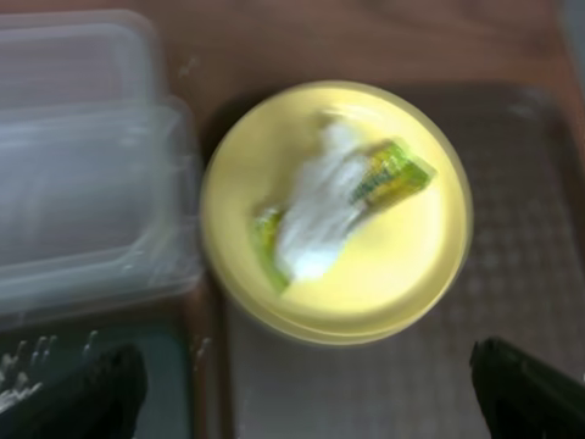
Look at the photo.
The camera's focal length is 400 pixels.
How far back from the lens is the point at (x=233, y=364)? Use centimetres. Around 26.4 centimetres.
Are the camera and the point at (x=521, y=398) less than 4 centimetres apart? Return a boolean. False
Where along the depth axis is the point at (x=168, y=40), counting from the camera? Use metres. About 0.325 metres.
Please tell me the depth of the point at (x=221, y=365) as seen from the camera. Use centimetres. Depth: 26.3 centimetres.
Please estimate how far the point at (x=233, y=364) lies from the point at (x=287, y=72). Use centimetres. That's roughly 22.8 centimetres.
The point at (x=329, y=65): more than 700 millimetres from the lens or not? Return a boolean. False
